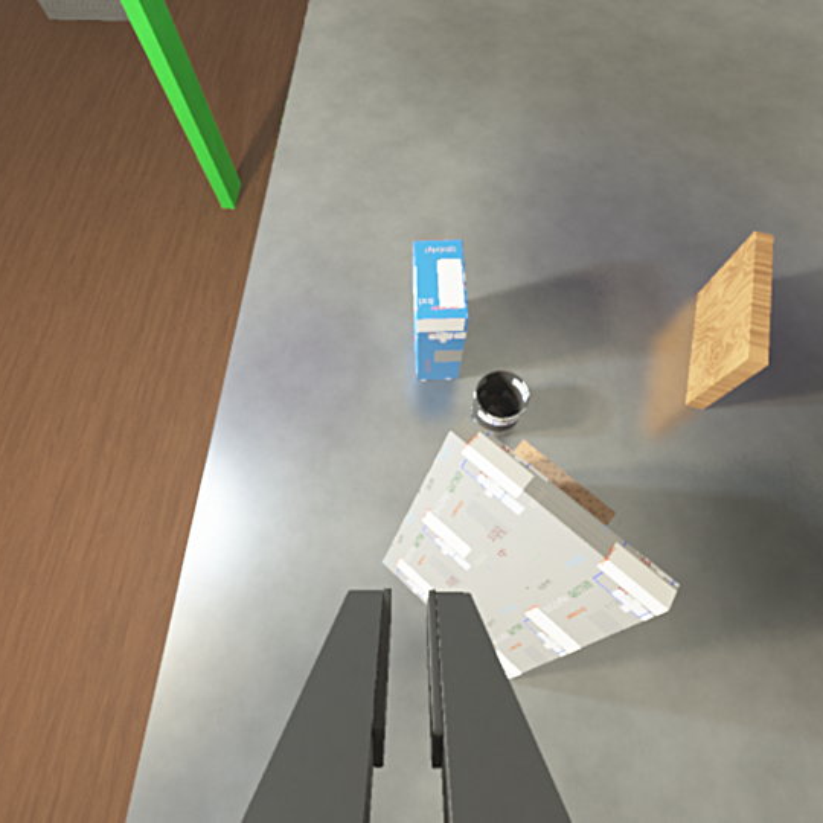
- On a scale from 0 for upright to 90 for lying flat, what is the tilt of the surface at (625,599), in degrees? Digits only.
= 21
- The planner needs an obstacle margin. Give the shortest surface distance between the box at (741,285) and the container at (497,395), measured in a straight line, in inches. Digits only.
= 7.2
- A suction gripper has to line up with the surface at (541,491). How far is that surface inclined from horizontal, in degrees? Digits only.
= 21
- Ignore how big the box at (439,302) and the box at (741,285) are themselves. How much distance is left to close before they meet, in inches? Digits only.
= 9.8
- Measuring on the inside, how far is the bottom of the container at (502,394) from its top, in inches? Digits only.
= 2.1
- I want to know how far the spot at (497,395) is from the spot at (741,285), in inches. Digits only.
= 10.2
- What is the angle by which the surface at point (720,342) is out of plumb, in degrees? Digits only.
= 0
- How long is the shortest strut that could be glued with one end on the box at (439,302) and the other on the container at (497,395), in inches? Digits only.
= 1.2
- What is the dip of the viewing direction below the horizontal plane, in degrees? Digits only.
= 68
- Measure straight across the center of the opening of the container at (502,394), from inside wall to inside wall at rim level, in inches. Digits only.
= 2.0
